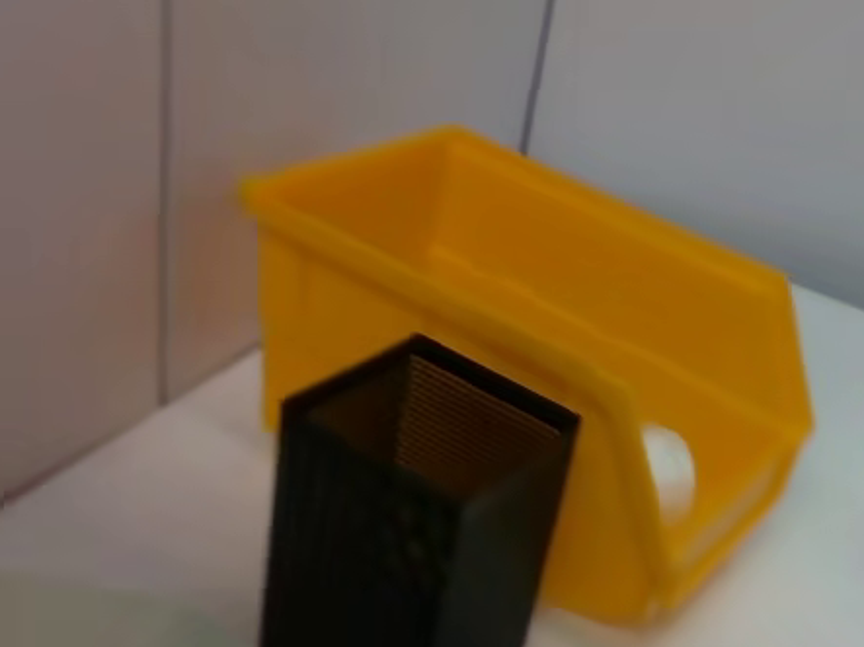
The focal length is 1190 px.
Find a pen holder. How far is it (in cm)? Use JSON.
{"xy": [377, 511], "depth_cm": 36.2}
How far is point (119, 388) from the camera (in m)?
0.503
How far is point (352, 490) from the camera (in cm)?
36.4
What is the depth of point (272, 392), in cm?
51.6
